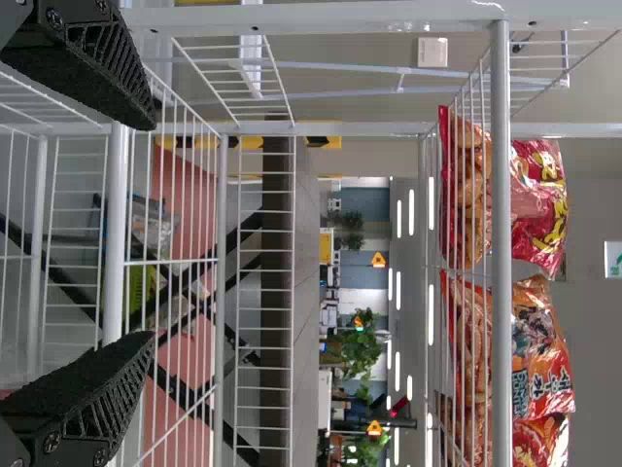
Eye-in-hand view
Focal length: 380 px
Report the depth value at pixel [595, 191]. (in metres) 2.26
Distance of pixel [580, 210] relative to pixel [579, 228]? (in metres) 0.11
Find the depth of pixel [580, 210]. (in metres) 2.28
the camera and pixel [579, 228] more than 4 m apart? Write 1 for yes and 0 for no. 0
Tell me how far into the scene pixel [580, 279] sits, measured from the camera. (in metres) 2.27
